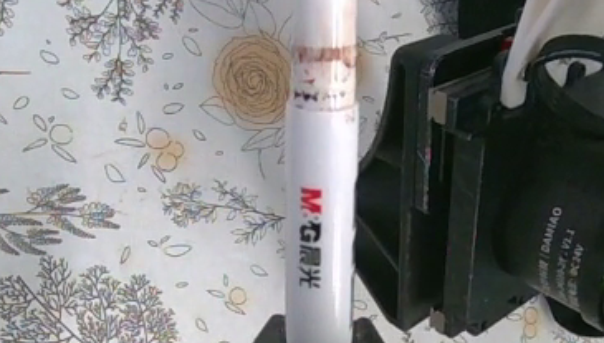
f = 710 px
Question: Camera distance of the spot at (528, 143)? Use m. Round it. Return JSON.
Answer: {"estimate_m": 0.20}

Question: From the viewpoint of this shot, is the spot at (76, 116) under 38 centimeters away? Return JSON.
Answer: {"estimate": true}

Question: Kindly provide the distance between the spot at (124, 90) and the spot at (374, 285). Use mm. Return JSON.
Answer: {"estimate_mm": 125}

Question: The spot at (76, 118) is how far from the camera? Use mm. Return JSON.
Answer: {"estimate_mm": 279}

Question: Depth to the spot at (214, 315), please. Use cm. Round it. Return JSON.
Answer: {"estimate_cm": 29}

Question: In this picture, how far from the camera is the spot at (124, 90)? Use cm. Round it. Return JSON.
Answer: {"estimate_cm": 29}

